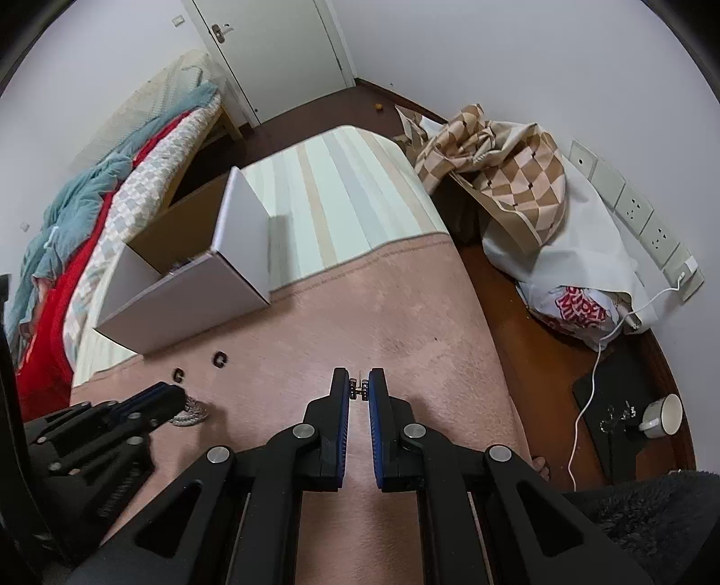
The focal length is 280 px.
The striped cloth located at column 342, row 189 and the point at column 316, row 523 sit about 285mm from each other.
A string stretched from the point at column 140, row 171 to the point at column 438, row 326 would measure 1047mm.
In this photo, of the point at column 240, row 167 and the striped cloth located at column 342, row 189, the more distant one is the point at column 240, row 167.
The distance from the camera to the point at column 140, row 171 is 650mm.
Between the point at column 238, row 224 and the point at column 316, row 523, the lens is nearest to the point at column 316, row 523.
